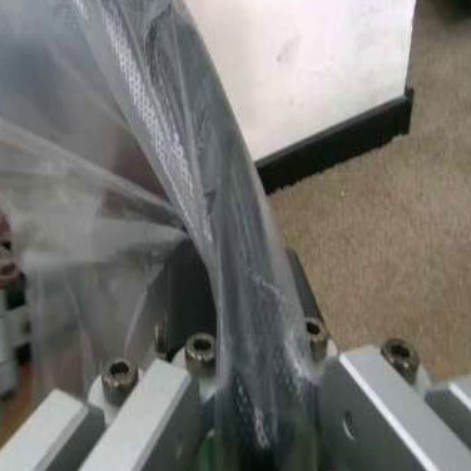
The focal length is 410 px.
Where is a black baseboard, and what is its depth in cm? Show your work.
Position in the image: (365, 133)
Opposite edges: (332, 126), (347, 158)
Apparent size = sqrt((347 - 332)^2 + (158 - 126)^2) = 35 px
Actual size: about 4.8 cm
Distance = focal length * actual size / apparent size = 410 * 4.8 / 35 = 56.2 cm
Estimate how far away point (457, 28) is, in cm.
71.1
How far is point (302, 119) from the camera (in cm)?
55.1
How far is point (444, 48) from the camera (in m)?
0.692
